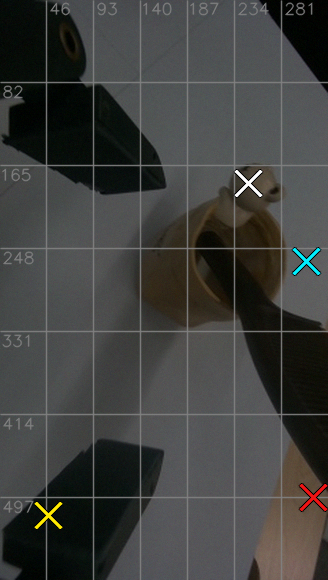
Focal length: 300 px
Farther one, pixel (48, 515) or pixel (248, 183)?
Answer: Pixel (248, 183).
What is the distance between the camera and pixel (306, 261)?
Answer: 322 mm.
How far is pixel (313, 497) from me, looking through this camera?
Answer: 287 mm.
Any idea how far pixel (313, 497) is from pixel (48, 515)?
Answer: 314 mm.
